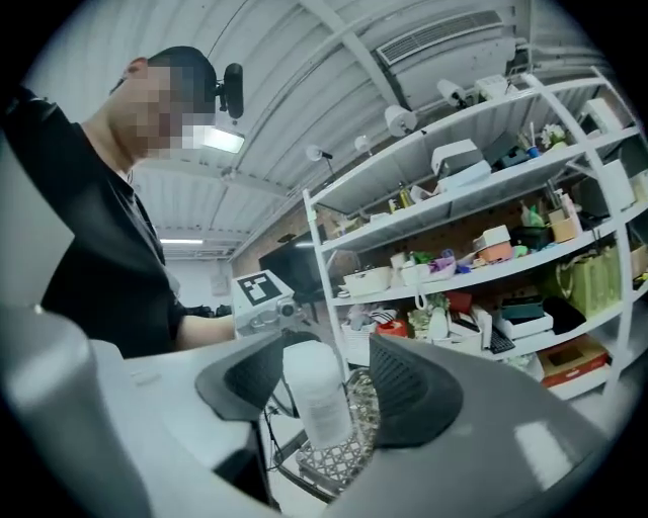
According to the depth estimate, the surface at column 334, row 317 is 1.10 m from the camera.
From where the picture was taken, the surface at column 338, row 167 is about 1.75 m away.
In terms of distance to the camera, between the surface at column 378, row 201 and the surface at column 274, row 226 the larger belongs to the surface at column 274, row 226.
